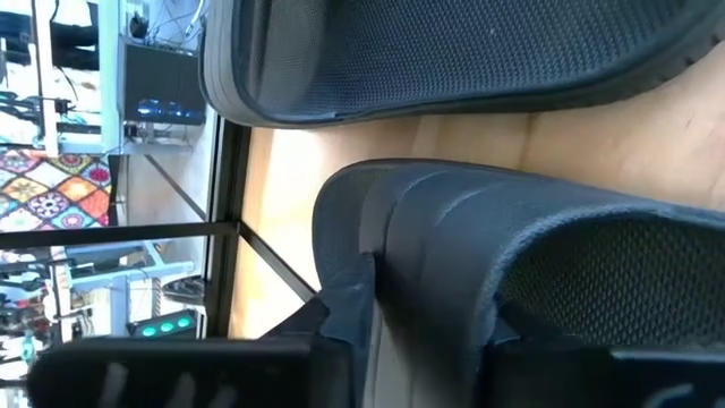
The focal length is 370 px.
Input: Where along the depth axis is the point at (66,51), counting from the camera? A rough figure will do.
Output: It's 2.3 m away.
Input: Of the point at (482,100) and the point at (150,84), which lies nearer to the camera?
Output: The point at (482,100) is the nearer one.
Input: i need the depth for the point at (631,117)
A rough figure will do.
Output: It's 0.1 m away.
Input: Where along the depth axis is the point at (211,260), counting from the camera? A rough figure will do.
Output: Roughly 0.3 m from the viewpoint.
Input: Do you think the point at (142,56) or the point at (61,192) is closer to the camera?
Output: the point at (142,56)
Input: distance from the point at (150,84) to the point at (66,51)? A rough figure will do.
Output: Close to 0.7 m.
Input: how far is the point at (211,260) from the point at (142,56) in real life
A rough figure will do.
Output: roughly 2.2 m
